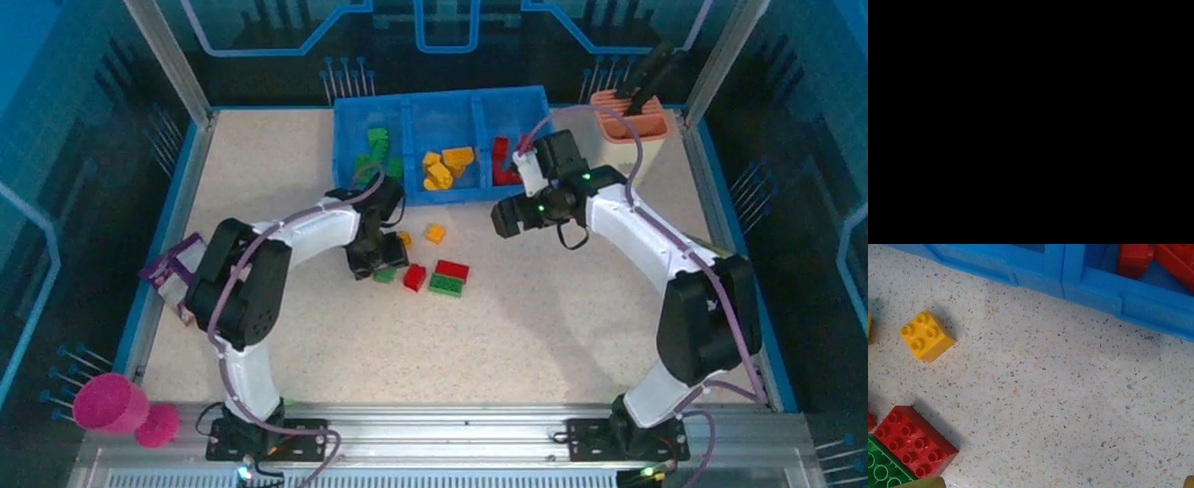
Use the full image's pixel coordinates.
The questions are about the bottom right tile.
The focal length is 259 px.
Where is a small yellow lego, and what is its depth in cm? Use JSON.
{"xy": [928, 335], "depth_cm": 21.4}
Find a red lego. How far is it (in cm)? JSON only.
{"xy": [915, 440], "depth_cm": 20.8}
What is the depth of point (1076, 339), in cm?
22.2
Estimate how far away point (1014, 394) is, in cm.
22.5
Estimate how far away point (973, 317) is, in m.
0.234
